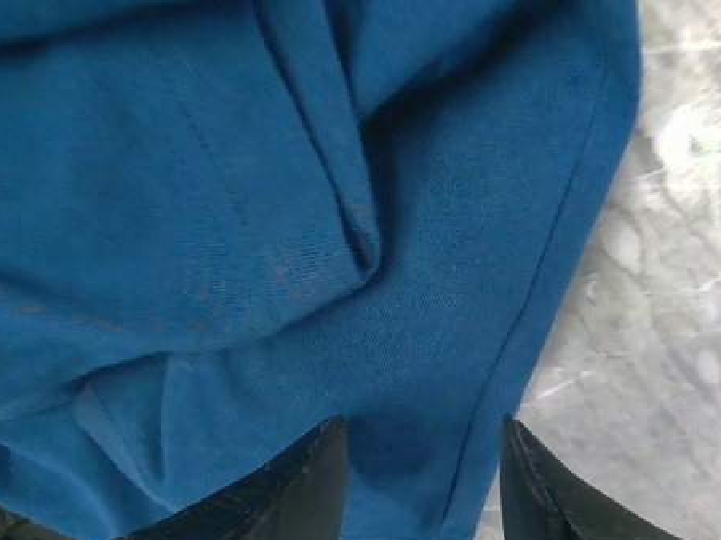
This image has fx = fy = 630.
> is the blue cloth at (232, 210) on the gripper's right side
no
